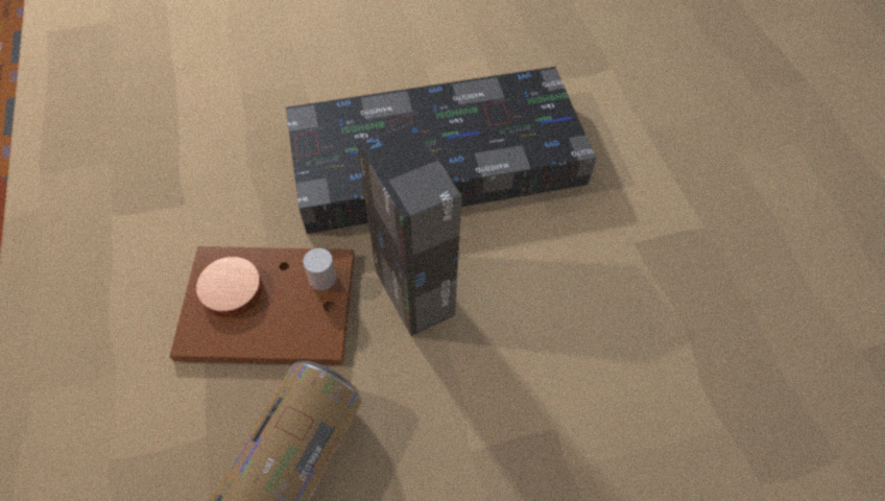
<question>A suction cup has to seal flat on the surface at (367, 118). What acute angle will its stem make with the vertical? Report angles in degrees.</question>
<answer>about 0°</answer>
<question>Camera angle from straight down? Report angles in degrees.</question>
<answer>about 32°</answer>
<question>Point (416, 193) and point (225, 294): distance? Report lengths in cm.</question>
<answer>about 19.5 centimeters</answer>
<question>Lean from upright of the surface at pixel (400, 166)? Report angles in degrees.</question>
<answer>about 90°</answer>
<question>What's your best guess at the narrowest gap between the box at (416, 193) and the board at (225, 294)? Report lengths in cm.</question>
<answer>about 1.8 centimeters</answer>
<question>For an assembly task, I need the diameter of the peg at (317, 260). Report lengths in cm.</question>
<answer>about 2.1 centimeters</answer>
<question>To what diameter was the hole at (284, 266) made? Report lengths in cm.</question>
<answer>about 0.8 centimeters</answer>
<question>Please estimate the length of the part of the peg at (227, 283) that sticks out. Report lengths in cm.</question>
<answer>about 1.1 centimeters</answer>
